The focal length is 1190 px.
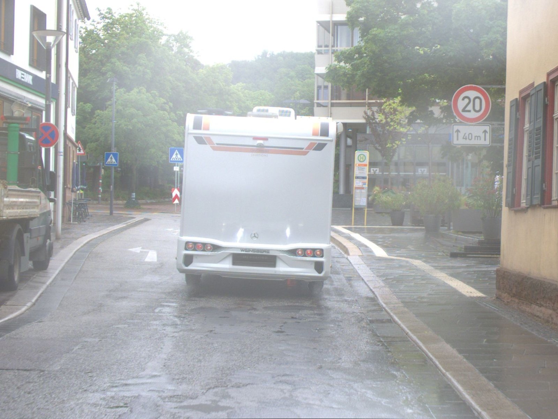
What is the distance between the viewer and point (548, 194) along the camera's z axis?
1480cm

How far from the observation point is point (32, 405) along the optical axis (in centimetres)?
839

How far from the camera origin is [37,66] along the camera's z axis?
35.3 m

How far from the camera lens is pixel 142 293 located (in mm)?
17324

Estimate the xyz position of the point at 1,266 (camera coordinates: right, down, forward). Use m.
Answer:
(-3.55, 0.73, 15.36)

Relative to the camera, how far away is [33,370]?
10041 mm

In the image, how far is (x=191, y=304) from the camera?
660 inches

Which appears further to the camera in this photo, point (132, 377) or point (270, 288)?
point (270, 288)

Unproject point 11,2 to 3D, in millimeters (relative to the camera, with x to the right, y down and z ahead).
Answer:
(-7517, -5775, 33678)

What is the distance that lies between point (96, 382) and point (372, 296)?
9642 mm

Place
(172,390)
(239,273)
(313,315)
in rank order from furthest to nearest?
(239,273) → (313,315) → (172,390)

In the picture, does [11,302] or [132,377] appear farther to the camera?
[11,302]

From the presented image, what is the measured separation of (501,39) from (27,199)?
925 cm

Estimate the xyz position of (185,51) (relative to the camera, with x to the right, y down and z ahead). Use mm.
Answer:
(-6066, -10122, 77237)

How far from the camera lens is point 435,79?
89.3 feet

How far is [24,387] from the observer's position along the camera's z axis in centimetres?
914

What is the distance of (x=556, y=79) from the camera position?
48.4ft

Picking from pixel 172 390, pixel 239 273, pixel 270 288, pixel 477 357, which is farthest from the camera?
pixel 270 288

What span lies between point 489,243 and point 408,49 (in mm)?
8874

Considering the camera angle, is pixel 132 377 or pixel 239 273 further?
pixel 239 273

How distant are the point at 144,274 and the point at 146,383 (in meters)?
11.6

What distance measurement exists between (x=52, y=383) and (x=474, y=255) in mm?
21032

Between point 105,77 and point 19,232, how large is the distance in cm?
5903
